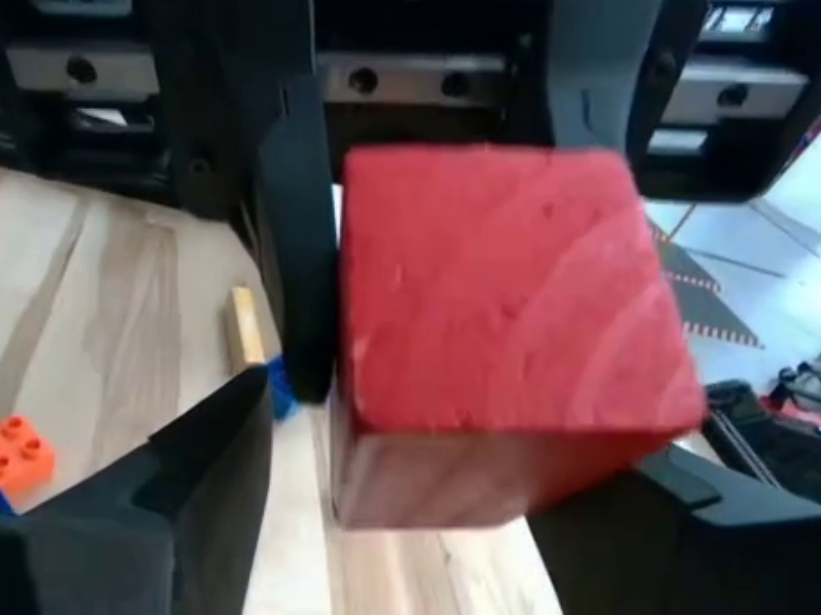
Passing an item from the spot of the red block at pixel (519,382) to the spot of the orange studded block at pixel (2,460), which image direction does it move: left or right?
Answer: left
In which direction, left or right, would the orange studded block at pixel (2,460) travel across the frame if it were brought toward the middle?
Answer: right
